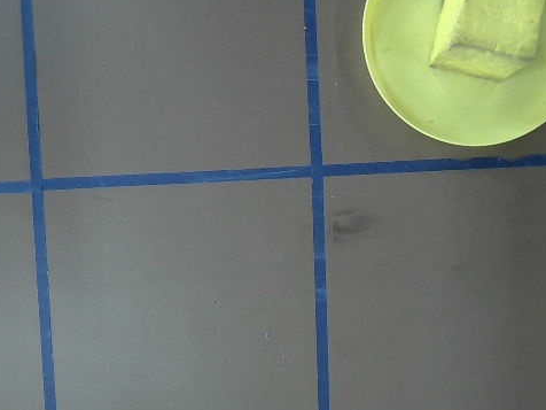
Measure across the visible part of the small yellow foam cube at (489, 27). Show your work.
Actual size: about 7.6 cm
Edges: (439, 18), (538, 36)
Size in pixels = sqrt((538 - 439)^2 + (36 - 18)^2) = 101 px
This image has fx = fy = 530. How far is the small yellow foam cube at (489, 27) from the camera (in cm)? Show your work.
Distance = focal length * actual size / size in pixels = 530 * 7.6 / 101 = 39.9 cm
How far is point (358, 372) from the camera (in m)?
0.463
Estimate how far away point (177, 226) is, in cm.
45.8
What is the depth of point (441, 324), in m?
0.458
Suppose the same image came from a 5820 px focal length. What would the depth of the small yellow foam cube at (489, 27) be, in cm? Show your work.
Distance = focal length * actual size / size in pixels = 5820 * 7.6 / 101 = 437.9 cm
